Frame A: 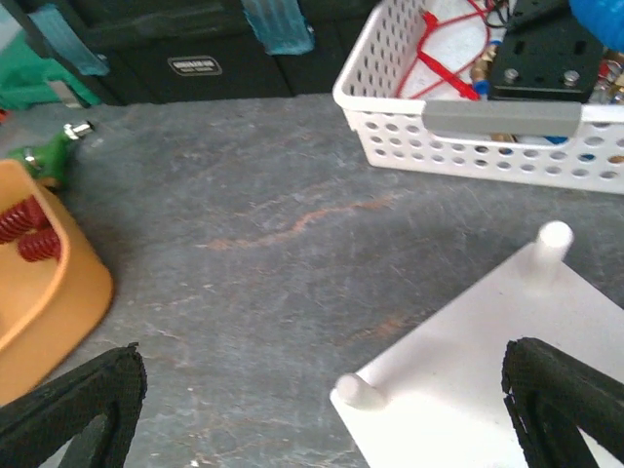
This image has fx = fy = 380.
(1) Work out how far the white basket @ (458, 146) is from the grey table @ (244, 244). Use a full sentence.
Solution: The distance from the white basket @ (458, 146) to the grey table @ (244, 244) is 0.183 meters.
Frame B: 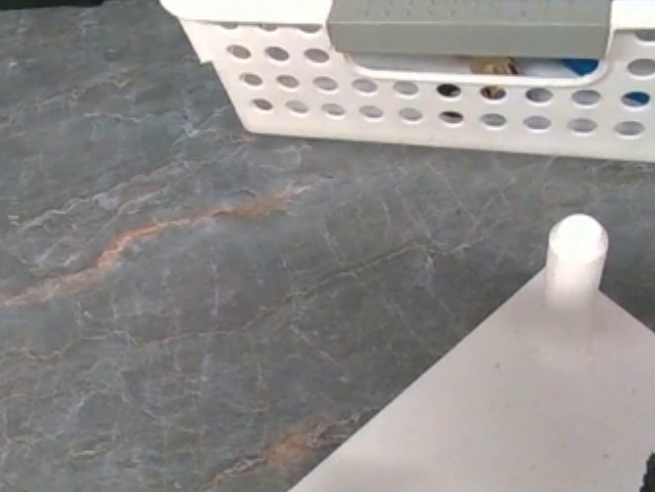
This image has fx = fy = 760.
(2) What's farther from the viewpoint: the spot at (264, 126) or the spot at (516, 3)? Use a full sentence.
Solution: Of the pair the spot at (264, 126) and the spot at (516, 3), the one farther out is the spot at (264, 126).
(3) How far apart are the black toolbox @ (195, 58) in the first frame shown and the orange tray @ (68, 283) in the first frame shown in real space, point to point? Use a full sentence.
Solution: The distance separating the black toolbox @ (195, 58) in the first frame shown and the orange tray @ (68, 283) in the first frame shown is roughly 0.239 meters.
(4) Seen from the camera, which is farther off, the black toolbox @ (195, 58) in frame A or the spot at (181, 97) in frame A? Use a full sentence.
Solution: Seen from the camera, of the black toolbox @ (195, 58) in frame A and the spot at (181, 97) in frame A the further one is the spot at (181, 97) in frame A.
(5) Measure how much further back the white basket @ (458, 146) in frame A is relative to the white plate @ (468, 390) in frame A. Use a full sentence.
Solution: The front-to-back separation from the white plate @ (468, 390) in frame A back to the white basket @ (458, 146) in frame A is 0.049 meters.
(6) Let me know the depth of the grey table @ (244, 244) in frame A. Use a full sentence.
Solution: The grey table @ (244, 244) in frame A appears at a camera distance of 0.322 meters.
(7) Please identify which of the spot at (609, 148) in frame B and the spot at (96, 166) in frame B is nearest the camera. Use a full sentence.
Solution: Comparing the spot at (609, 148) in frame B with the spot at (96, 166) in frame B, the nearer to the camera is the spot at (609, 148) in frame B.
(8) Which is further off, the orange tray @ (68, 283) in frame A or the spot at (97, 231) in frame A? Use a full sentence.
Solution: Comparing the orange tray @ (68, 283) in frame A with the spot at (97, 231) in frame A, the object at greater depth is the spot at (97, 231) in frame A.
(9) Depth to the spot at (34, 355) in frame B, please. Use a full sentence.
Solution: From the lens, the spot at (34, 355) in frame B is about 0.283 meters away.
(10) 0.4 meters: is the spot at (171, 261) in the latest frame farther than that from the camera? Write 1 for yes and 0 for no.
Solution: 0
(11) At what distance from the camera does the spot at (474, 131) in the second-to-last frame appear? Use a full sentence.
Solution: The distance from the camera to the spot at (474, 131) in the second-to-last frame is 0.215 meters.
